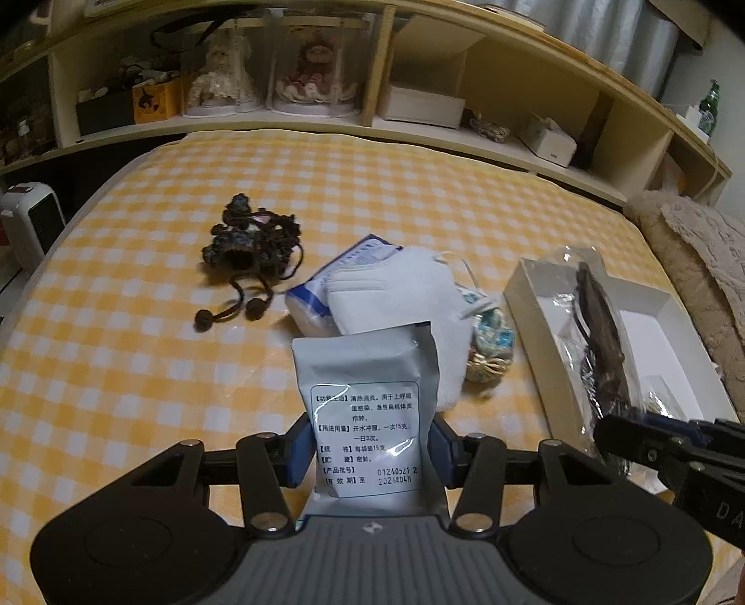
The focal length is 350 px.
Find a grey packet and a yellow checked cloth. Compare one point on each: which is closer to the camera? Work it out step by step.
Grey packet: pixel (368, 389), depth ≈ 14.3 cm
Yellow checked cloth: pixel (110, 377), depth ≈ 22.3 cm
Comparison: 14.3 < 22.3
Closer: grey packet
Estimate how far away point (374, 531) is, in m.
0.06
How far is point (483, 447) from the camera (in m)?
0.10
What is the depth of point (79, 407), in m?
0.20
